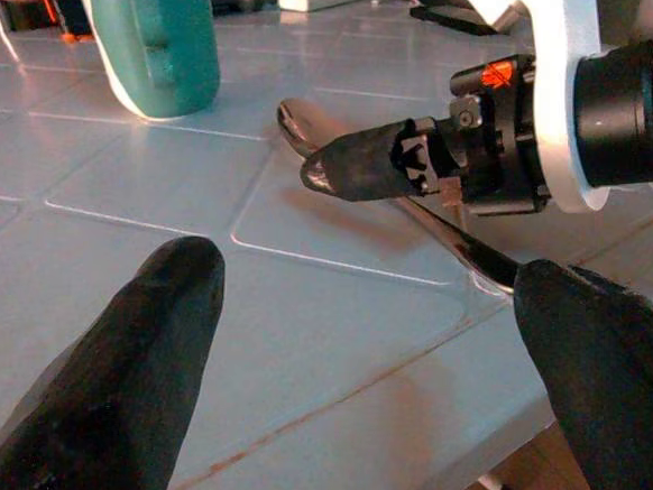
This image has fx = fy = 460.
How much distance separates the camera from the point at (x=322, y=424)?
Roughly 13.1 cm.

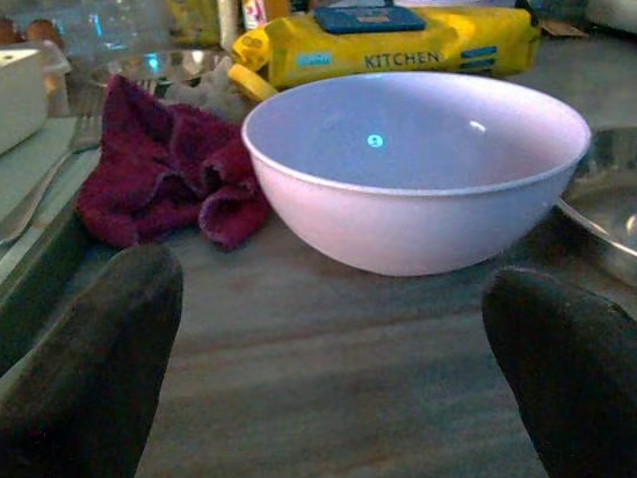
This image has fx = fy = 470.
How much distance separates the camera from the point at (x=411, y=225)?
Roughly 15.8 cm.

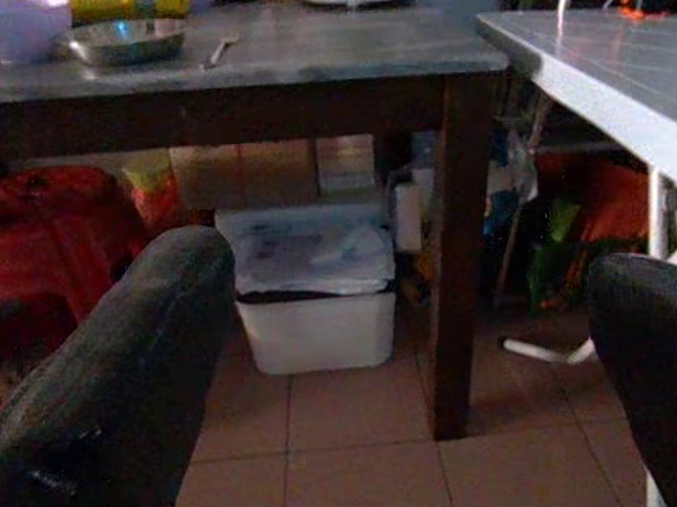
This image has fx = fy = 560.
How much distance separates the camera from the point at (x=6, y=227)?
Roughly 89.3 cm.

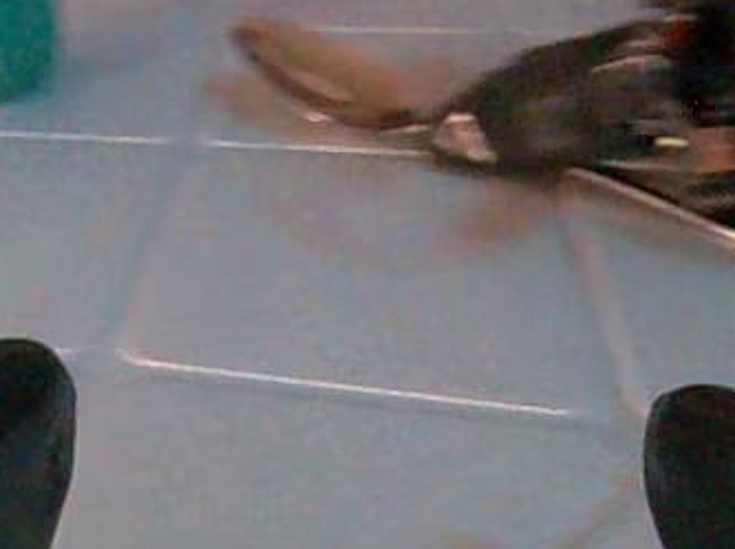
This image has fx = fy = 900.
How much distance separates the camera from the point at (x=528, y=219)?
Roughly 22.7 cm.

